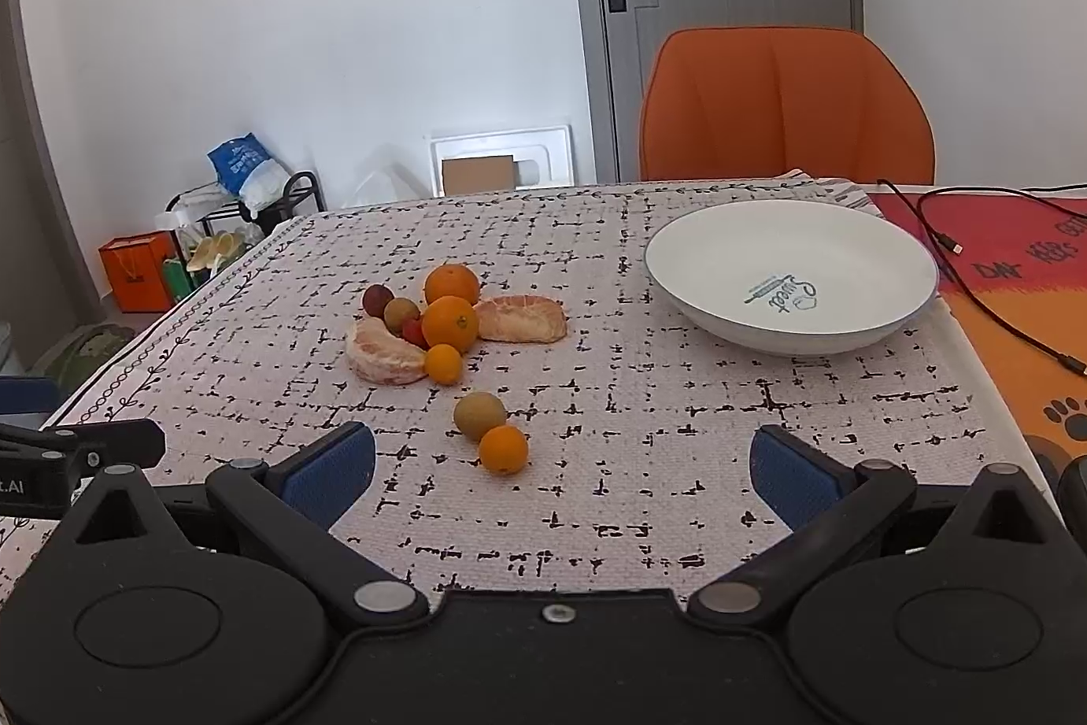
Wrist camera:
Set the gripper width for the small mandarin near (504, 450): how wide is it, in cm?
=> 2.5
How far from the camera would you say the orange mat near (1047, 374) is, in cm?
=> 28.2
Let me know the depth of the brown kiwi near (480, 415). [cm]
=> 30.2
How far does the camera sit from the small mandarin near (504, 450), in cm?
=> 27.8
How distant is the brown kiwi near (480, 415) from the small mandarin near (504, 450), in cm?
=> 3.1
